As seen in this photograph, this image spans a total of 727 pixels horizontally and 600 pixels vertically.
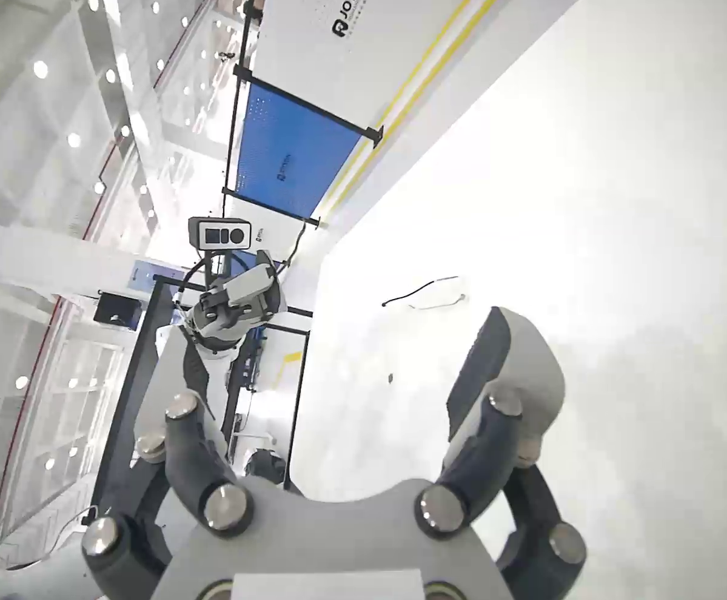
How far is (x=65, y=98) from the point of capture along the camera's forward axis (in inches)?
83.84

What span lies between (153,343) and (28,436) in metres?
4.009

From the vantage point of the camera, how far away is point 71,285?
215.8cm

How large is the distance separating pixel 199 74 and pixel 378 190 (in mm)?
3946

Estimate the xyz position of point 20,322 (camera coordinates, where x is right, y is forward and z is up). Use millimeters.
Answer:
(-3544, 2610, -249)

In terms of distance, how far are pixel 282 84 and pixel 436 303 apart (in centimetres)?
162.4

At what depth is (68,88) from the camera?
2114 mm

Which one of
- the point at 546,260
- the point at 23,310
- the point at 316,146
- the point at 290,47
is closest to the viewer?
the point at 546,260

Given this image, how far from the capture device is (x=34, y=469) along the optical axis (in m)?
3.172

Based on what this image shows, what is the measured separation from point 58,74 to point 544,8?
3462 millimetres

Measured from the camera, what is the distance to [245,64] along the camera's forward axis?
1401 mm

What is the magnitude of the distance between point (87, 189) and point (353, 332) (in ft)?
12.658

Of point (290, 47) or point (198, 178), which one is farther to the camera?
point (198, 178)

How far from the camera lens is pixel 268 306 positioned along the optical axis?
281mm

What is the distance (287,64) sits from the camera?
1.323 metres

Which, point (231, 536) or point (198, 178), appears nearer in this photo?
point (231, 536)

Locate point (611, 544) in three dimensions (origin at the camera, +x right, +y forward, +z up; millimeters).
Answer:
(144, 164, -142)

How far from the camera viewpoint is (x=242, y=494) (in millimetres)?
56

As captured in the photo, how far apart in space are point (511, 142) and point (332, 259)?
1.951ft

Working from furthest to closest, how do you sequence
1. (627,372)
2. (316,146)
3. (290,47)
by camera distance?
(316,146) → (290,47) → (627,372)

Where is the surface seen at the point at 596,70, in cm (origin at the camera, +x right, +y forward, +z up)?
(19.6, 22.8, 19.1)

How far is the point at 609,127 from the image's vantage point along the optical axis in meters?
0.214
